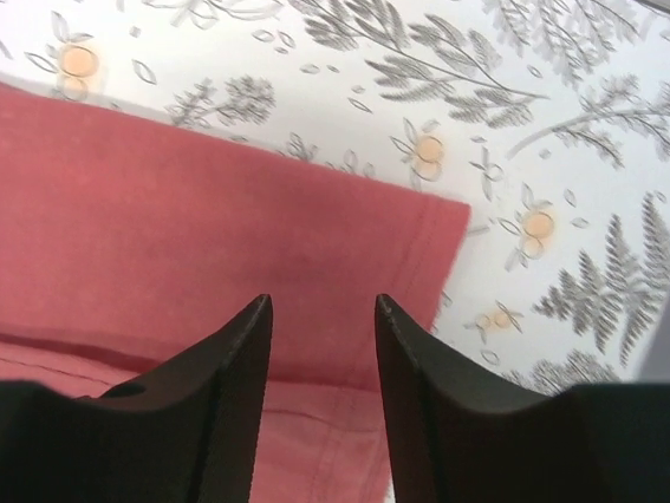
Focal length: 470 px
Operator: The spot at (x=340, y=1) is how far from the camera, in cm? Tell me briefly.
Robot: Approximately 17.7 centimeters.
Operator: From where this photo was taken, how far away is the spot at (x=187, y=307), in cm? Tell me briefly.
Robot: 18.5 centimeters.
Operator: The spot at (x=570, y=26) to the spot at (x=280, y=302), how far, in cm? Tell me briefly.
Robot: Around 16.5 centimeters, point to point.
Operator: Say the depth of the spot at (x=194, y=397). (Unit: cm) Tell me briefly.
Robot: Roughly 6.9 centimeters.
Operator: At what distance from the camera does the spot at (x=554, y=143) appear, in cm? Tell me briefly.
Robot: Looks like 19.6 centimeters.
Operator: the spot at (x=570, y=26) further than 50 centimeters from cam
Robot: No
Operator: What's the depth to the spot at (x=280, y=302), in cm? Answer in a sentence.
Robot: It's roughly 19.0 centimeters from the lens.
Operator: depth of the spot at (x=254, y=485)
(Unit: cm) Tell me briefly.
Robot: Depth: 19.8 centimeters.
